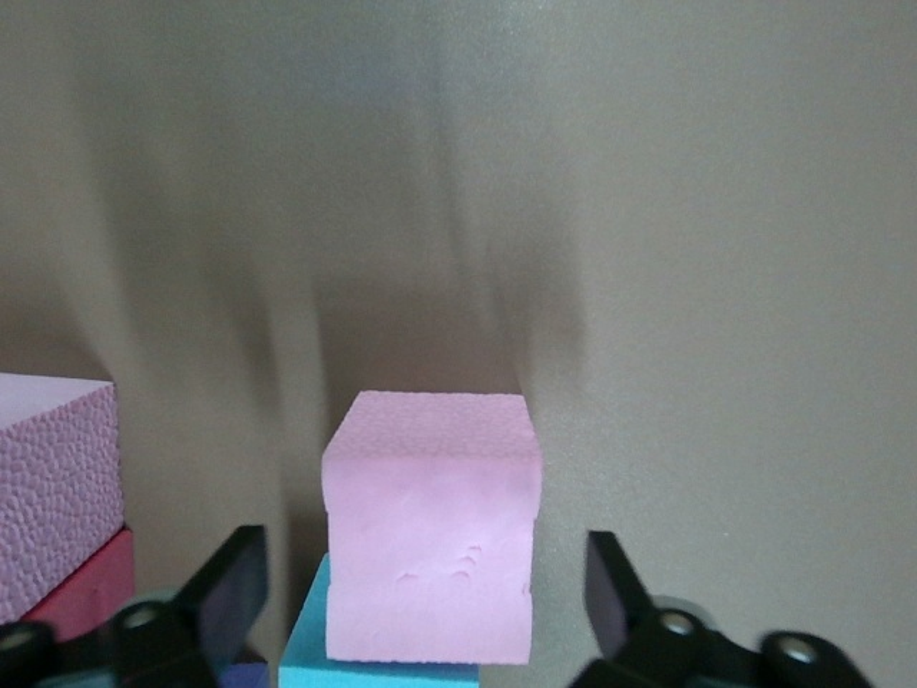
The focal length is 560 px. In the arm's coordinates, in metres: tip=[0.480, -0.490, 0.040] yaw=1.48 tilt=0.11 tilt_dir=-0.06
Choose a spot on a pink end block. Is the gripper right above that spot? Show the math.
Pink end block: at (430, 545)
Spot straight below the gripper: (428, 560)
Gap right in the picture: about 0.003 m
Gap up in the picture: about 0.015 m
Picture right, in the arm's axes = (cos(yaw), sin(yaw)) = (cos(1.48), sin(1.48)) = (0.091, 0.996)
Picture up, in the arm's axes = (-sin(yaw), cos(yaw)) = (-0.996, 0.091)
Move = gap right * picture right + gap up * picture up = 0.003 * (0.091, 0.996) + 0.015 * (-0.996, 0.091) = (-0.015, 0.004) m
New position = tip + move = (0.480, -0.490) + (-0.015, 0.004) = (0.465, -0.486) m
Length of the move = sqrt((-0.015)^2 + 0.004^2) = 0.016 m
Lined up (within 0.02 m)? 0.016 < 0.02, so yes
